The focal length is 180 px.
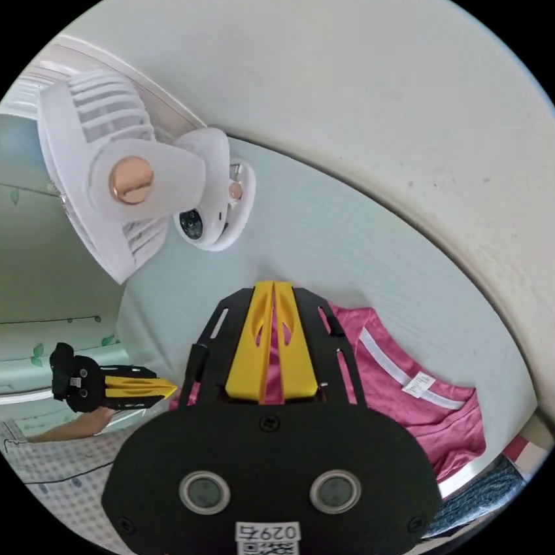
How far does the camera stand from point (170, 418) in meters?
0.041

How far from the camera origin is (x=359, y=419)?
43 mm

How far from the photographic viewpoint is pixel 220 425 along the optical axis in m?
0.042

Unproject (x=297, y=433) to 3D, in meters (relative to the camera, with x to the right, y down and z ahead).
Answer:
(0.006, 0.045, 0.040)

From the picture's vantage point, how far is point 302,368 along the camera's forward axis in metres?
0.065

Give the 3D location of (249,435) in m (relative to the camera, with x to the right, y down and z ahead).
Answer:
(-0.008, 0.045, 0.040)

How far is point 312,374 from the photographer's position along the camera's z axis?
63 millimetres

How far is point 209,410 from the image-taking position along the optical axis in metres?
0.045

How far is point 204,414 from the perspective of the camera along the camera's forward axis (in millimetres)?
44

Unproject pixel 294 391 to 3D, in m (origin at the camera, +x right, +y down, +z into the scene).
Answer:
(0.006, 0.041, 0.058)

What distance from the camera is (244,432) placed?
0.041 meters

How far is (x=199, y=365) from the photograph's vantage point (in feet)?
0.211
